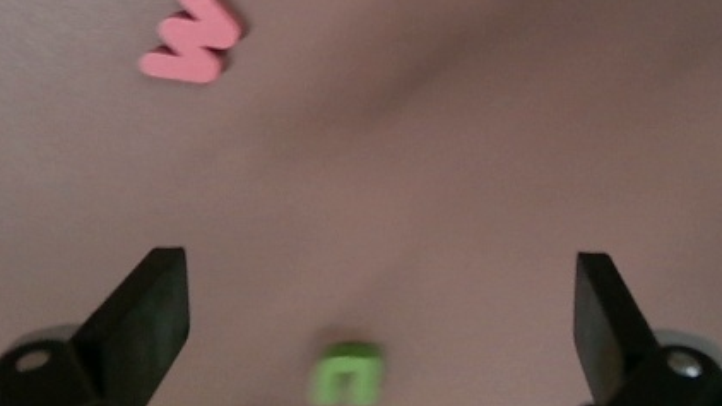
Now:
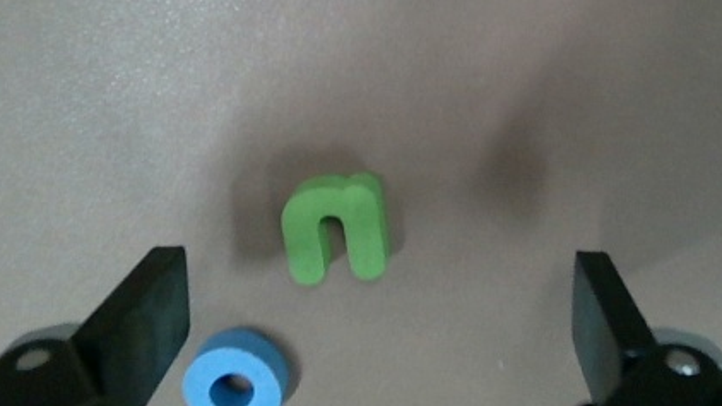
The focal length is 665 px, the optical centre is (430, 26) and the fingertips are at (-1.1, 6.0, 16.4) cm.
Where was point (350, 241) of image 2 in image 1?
[358, 388]
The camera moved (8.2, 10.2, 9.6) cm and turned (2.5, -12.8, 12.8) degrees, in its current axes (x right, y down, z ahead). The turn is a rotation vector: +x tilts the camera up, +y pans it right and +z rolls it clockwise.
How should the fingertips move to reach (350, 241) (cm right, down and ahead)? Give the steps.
Same point in image 1: (358, 388)
Lens distortion: small
Without the rotation = (358, 388) rotated by (-2.5, 12.8, -12.8) degrees = (595, 422)
Disparity in x = 595 - 350 = 245 px
Pixels from centre = 595 - 430 = 165 px
Depth = (focal length * move right - pixels from centre * move ahead) / disparity = (665 * 8.2 - 165 * 9.6) / 245 = (5453 - 1584) / 245 = 3869 / 245 = 15.8 cm
Right of the camera = (x - centre x) * depth / focal length = (350 - 430) * 15.8 / 665 = -1.9 cm
Down from the camera = (y - centre y) * depth / focal length = (241 - 26) * 15.8 / 665 = 5.1 cm
From the fingertips = (right, down, depth) - fingertips = (-1.9, 5.1, 15.8) - (-1.1, 6.0, 16.4) = (-0.8, -0.9, -0.6) cm
Between the fingers? yes
